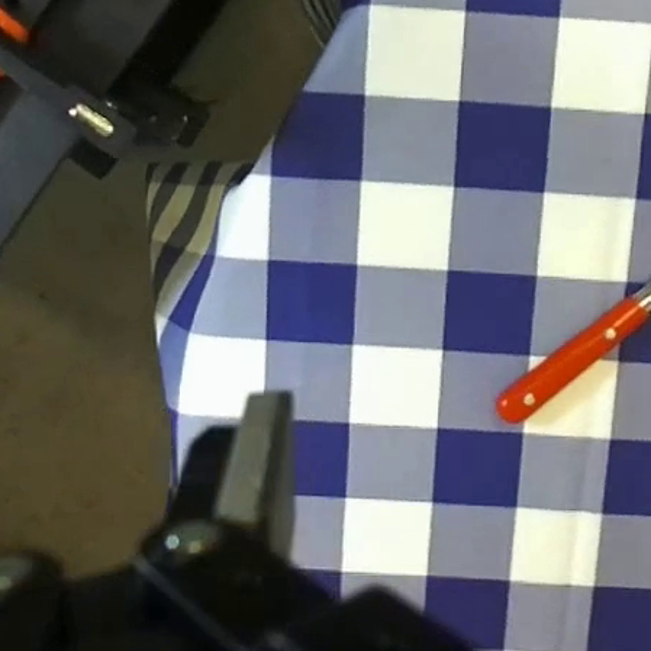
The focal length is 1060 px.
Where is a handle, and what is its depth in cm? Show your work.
Location: (525, 397)
Endpoints: (500, 416), (643, 304)
Apparent size = √((643 - 500)² + (416 - 304)²) = 182 px
True size ≈ 8.9 cm
Depth = focal length · true size / apparent size = 1060 · 8.9 / 182 = 51.8 cm
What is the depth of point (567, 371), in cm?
52.5
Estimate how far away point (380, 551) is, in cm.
55.9
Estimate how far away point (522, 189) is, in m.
0.515
